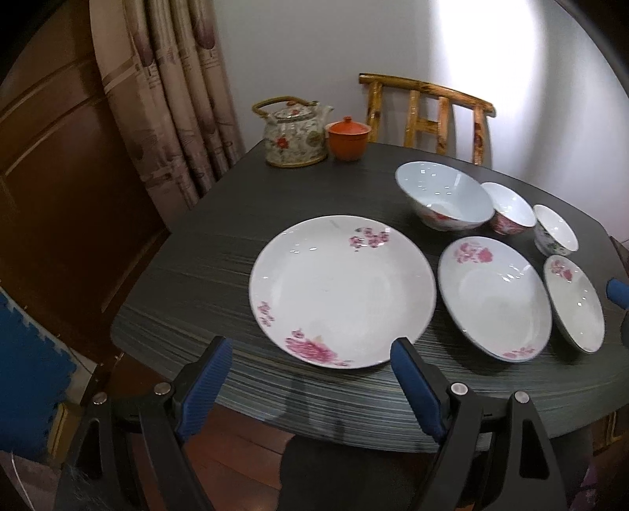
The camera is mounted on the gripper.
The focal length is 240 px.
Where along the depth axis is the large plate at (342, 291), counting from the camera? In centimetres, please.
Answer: 24.9 centimetres
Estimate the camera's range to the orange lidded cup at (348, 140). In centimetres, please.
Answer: 39.8 centimetres
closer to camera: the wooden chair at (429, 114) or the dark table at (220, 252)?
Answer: the dark table
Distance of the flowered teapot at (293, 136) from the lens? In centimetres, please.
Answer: 39.8 centimetres
